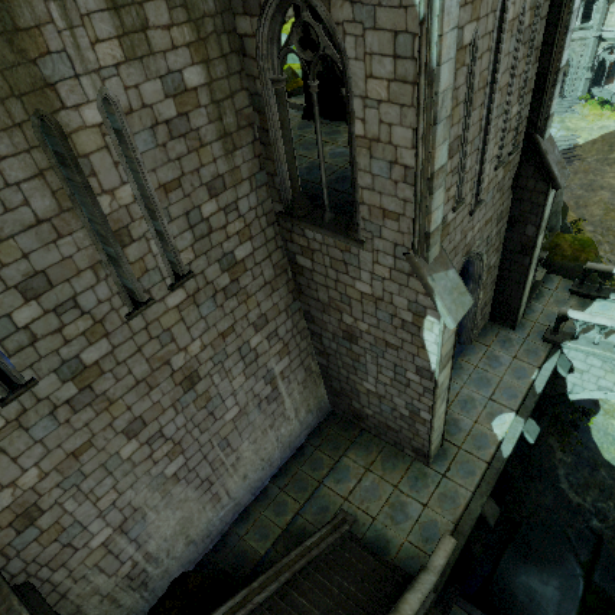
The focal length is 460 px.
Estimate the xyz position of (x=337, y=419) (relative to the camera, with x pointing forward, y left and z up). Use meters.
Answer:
(14.98, -1.03, -3.65)

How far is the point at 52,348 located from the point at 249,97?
18.8 ft

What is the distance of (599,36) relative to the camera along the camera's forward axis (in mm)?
39080

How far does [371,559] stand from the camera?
11.5 meters

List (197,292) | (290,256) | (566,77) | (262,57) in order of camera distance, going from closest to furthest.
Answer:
(262,57) < (197,292) < (290,256) < (566,77)

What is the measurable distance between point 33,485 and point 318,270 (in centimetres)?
687

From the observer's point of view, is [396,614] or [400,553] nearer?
[396,614]

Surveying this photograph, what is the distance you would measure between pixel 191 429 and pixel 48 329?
13.5 feet

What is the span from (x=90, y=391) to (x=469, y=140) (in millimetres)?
9027

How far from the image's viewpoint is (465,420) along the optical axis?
14.2m

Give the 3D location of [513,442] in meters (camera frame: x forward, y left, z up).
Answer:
(13.47, -6.33, -4.14)

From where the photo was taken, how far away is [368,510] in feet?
41.7

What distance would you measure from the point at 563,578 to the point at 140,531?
15101 millimetres

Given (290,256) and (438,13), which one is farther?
(290,256)

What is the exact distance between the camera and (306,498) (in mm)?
13178

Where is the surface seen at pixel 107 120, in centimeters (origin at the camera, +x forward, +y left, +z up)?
(741, 296, 282)

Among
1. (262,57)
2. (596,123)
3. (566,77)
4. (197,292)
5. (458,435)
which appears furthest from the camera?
(566,77)

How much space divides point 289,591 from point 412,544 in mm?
3604

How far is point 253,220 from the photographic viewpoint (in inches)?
414

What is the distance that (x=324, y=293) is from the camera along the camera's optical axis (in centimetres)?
1159

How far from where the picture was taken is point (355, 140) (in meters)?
8.11

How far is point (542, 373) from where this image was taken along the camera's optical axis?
15145 mm

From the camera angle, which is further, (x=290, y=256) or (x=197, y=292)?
(x=290, y=256)
